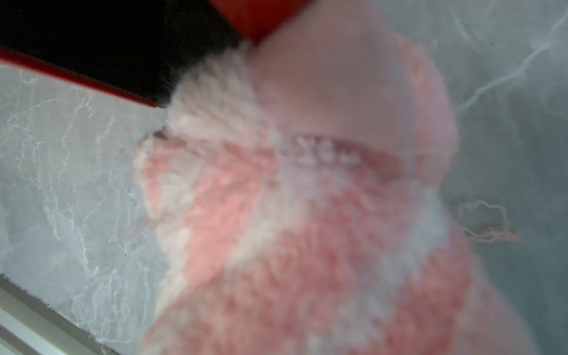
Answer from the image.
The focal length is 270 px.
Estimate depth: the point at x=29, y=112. 15.5 centimetres
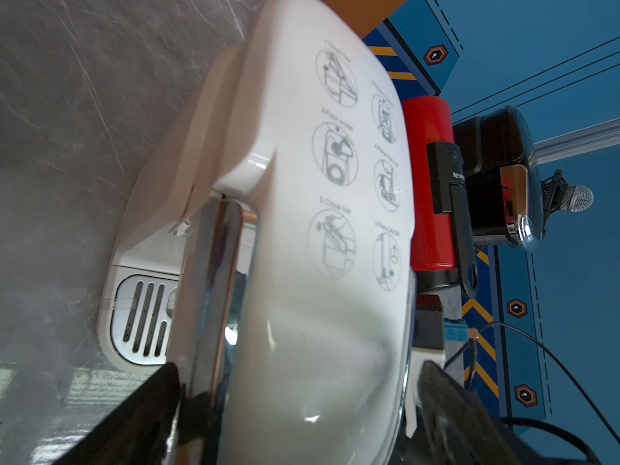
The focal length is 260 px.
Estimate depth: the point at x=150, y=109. 27.4 centimetres
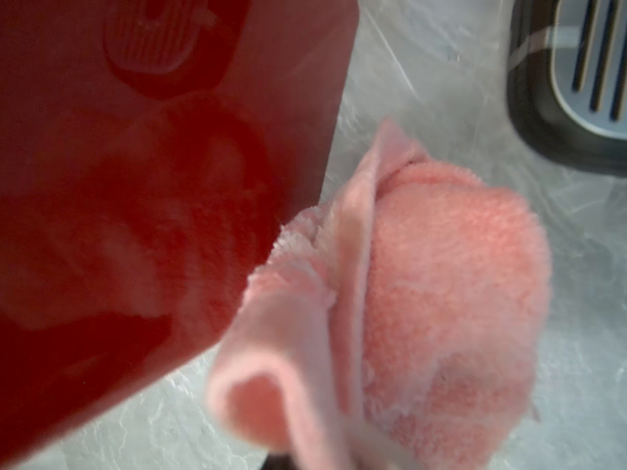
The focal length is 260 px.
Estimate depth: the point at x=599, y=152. 12.4 centimetres
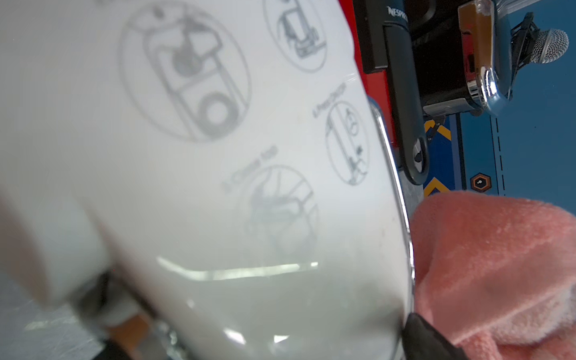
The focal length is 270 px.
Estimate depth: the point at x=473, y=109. 31.2 centimetres
